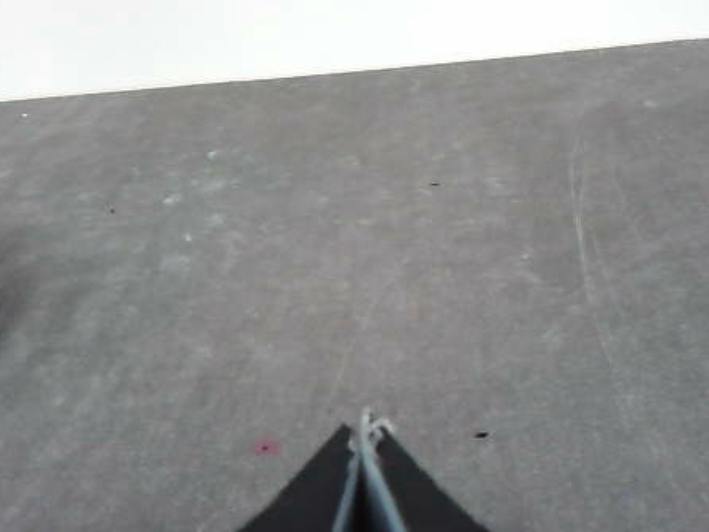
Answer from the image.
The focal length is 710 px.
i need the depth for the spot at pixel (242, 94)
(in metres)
roughly 0.717 m
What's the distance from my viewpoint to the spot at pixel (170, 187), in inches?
roughly 21.0 in
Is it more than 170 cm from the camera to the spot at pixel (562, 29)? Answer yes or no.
no
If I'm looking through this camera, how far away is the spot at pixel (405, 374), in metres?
roughly 0.329 m
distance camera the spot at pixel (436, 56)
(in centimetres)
roughly 74.0 cm
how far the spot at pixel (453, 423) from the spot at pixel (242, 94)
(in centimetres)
roughly 50.5 cm
